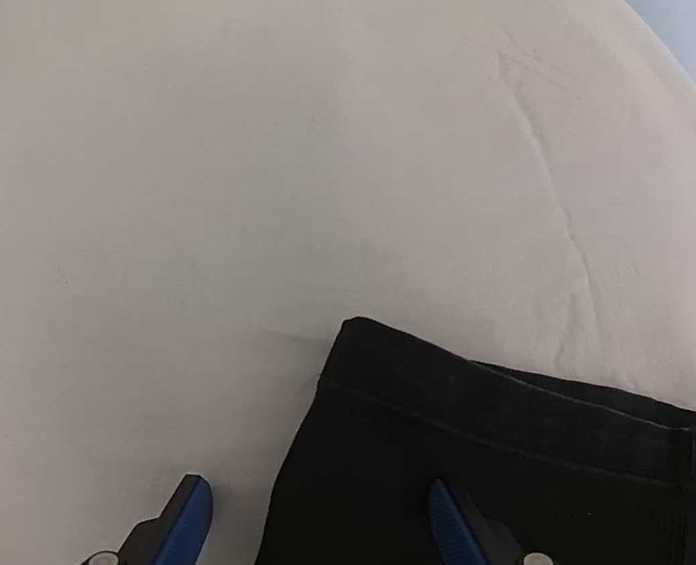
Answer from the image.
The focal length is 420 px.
**Question:** How far does the hem near (520, 398) lie from the point of view of this shot? Measure in cm. Tell me briefly. Answer "missing" if you can't see it.
**Answer:** The hem near (520, 398) is at a depth of 12.7 centimeters.

